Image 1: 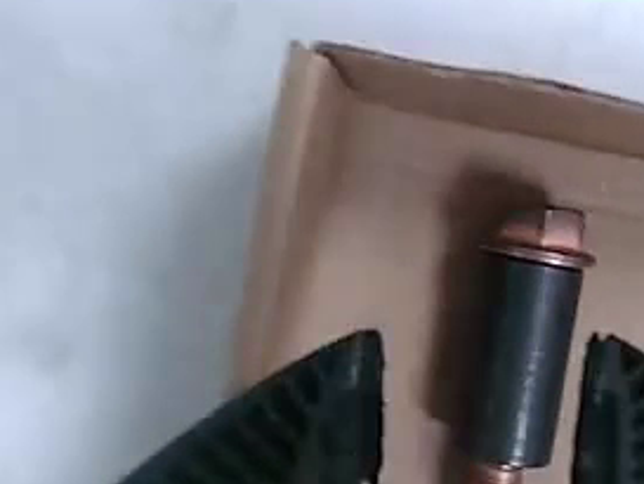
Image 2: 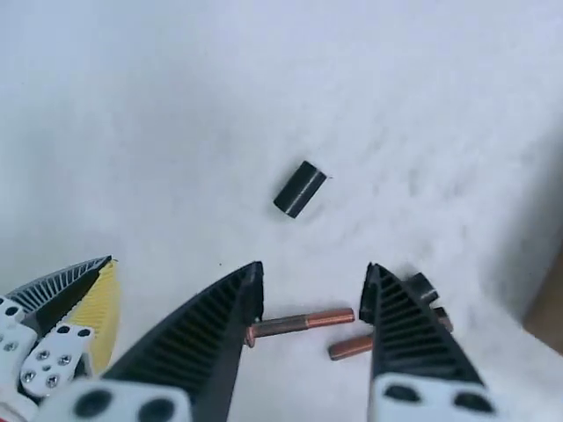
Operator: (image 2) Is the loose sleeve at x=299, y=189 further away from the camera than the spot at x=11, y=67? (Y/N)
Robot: N
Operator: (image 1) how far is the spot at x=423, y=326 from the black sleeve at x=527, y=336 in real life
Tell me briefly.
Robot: I'd say 2.3 centimetres.
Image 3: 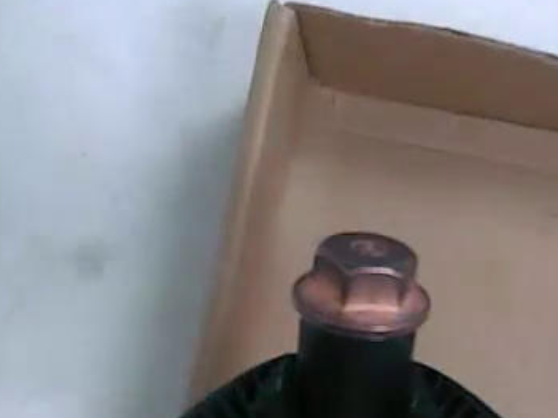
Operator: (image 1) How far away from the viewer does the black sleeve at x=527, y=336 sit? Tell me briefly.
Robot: The depth is 17.5 centimetres.
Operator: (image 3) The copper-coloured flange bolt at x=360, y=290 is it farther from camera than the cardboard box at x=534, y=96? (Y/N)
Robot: N
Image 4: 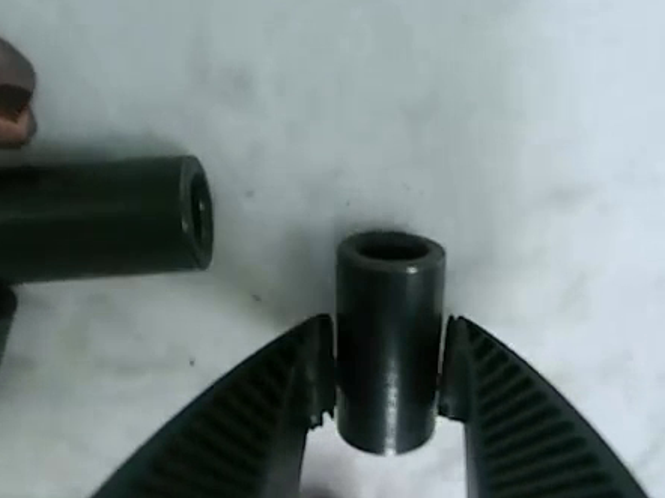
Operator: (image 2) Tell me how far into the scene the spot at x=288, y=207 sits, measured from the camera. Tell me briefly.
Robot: Looks like 24.6 centimetres.
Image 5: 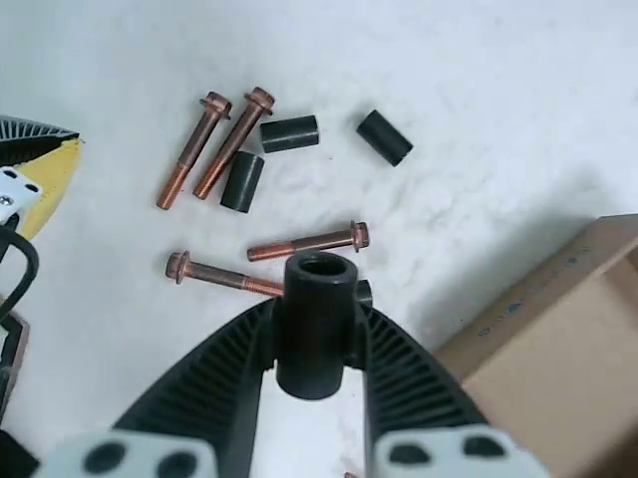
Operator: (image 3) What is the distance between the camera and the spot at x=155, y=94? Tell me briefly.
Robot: Estimated at 19.3 centimetres.
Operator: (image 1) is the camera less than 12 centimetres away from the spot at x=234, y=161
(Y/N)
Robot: N
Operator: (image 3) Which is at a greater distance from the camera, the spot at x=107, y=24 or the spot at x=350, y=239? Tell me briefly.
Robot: The spot at x=107, y=24 is more distant.
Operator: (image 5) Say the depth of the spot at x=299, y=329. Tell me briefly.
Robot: I'd say 12.0 centimetres.
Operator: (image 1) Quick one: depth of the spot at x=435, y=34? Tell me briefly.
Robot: 18.9 centimetres from the camera.
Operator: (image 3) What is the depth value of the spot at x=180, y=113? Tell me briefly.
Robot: The depth is 19.2 centimetres.
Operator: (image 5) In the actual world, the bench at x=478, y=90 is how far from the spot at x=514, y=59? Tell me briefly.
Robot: Straight line: 3.1 centimetres.
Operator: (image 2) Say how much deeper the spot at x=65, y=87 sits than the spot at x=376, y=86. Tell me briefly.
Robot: My estimate is 4.0 centimetres.
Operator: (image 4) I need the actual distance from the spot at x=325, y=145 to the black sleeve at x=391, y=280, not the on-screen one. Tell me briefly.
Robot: The distance is about 2.8 centimetres.
